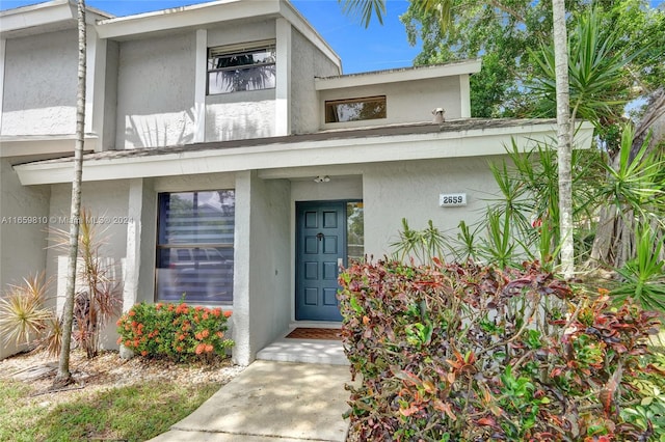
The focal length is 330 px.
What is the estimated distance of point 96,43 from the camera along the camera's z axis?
26.1 feet

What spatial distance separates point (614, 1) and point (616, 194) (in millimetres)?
13427

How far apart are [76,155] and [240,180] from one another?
260 cm

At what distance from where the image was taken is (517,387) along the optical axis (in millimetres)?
1619

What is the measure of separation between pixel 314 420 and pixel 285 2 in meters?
8.33

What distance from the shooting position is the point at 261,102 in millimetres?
7844

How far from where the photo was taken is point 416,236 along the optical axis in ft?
17.7

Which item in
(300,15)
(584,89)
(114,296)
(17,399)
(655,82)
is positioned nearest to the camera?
(584,89)

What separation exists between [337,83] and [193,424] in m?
8.52

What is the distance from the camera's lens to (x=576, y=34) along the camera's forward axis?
3445mm

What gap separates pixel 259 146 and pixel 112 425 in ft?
14.8

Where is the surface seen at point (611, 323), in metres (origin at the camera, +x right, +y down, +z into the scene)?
(1.42, 0.52, 1.66)

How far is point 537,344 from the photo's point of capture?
1771mm

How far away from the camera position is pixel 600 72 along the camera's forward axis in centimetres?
301

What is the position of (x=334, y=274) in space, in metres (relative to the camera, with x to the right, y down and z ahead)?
(0.04, 1.28, 7.82)

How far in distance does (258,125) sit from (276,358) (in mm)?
5233

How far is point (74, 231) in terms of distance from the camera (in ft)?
17.1

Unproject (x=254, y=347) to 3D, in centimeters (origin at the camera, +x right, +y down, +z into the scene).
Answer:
(-146, 236, 609)

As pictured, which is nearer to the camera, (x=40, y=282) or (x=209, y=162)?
(x=209, y=162)

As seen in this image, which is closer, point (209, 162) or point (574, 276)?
point (574, 276)

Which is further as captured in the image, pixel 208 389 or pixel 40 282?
pixel 40 282

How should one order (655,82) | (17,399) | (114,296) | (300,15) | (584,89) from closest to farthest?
(584,89) < (17,399) < (114,296) < (300,15) < (655,82)

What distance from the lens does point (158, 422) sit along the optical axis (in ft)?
13.4
